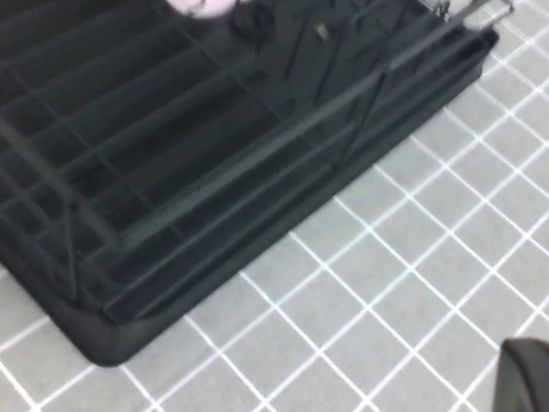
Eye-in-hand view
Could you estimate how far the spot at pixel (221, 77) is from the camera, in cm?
approximately 52.9 cm
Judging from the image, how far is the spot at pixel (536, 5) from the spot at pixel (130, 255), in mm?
approximately 483 mm
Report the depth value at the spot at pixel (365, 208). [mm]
approximately 500 mm
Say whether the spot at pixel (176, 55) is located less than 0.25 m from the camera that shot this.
no
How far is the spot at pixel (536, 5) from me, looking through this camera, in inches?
approximately 27.2 in
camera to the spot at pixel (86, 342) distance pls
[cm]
approximately 38.4 cm
